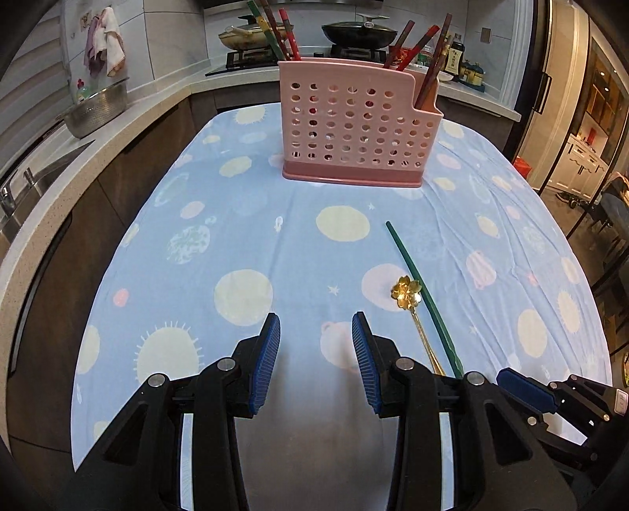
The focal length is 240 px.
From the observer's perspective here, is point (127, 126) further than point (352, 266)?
Yes

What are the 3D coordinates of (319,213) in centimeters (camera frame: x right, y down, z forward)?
(0.5, -4.3, 25.1)

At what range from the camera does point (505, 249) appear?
0.229 metres

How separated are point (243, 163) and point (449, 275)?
29.4cm

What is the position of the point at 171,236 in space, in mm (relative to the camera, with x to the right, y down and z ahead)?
(-155, -20, 228)

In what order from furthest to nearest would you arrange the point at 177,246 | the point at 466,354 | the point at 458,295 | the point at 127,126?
the point at 127,126 > the point at 177,246 > the point at 458,295 > the point at 466,354

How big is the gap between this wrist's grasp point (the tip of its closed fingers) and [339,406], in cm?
6.9

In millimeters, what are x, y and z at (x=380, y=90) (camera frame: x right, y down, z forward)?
(66, -164, 195)

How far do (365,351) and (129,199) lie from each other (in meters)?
0.594

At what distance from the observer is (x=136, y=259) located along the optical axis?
8.19 inches

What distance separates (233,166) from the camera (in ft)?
1.012

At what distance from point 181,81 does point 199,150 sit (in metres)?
0.683

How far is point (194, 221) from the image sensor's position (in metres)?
0.242

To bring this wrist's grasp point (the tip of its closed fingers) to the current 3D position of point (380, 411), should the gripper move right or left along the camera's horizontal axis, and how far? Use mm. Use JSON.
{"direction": "right", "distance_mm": 22}

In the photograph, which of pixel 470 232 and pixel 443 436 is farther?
pixel 470 232

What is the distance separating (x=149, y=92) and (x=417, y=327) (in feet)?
3.334

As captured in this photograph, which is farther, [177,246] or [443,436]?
[177,246]

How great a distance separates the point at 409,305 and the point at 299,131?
21.0 centimetres

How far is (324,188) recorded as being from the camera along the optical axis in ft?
0.916

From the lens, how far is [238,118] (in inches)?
16.27

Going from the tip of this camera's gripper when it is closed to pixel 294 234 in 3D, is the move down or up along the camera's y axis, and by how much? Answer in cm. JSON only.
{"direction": "up", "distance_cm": 5.5}

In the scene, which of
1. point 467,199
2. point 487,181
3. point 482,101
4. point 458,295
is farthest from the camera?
point 482,101

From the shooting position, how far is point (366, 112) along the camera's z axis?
217 mm

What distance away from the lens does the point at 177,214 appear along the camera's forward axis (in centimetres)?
24.9

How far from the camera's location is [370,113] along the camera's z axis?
0.217 metres

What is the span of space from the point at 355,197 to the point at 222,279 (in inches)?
6.71

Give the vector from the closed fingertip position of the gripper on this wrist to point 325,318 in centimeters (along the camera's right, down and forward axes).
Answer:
(0.8, 1.4, 5.0)
